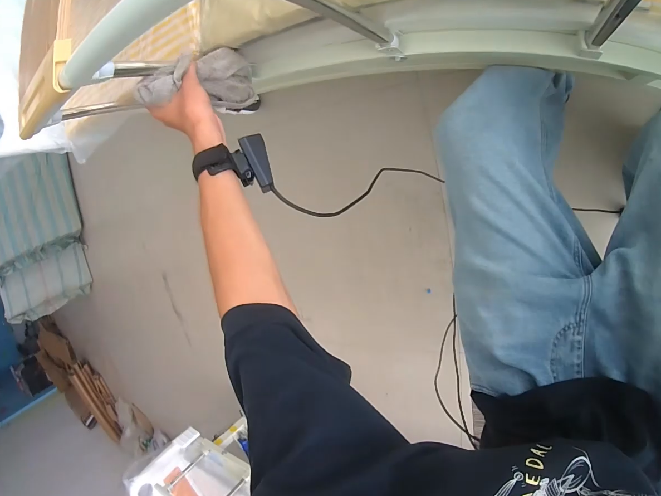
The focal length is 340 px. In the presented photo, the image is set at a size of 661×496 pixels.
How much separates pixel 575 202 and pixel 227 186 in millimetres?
693

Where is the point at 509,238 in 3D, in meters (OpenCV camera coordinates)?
(0.197, -0.012, 0.341)

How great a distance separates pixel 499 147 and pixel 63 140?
44.17 inches

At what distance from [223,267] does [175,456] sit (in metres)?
1.43

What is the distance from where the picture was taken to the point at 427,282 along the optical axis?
93.9 centimetres

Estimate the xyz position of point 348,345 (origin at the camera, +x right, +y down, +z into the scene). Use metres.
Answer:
(0.062, 0.346, 1.180)

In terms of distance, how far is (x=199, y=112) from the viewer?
0.36 m

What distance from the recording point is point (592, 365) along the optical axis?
0.986 ft

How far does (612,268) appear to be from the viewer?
0.927ft

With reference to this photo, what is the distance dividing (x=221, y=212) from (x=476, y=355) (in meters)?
0.34

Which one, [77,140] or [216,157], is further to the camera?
[77,140]

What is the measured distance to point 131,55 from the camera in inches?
19.11

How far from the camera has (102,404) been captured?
147.93 inches

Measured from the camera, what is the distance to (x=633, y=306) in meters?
0.26

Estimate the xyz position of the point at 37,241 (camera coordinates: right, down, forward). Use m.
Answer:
(-2.303, -0.091, 1.958)

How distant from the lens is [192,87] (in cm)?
36.2

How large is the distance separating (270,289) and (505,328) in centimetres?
26.3

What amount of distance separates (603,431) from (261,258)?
42.9 centimetres

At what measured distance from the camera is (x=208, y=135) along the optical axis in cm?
36.2
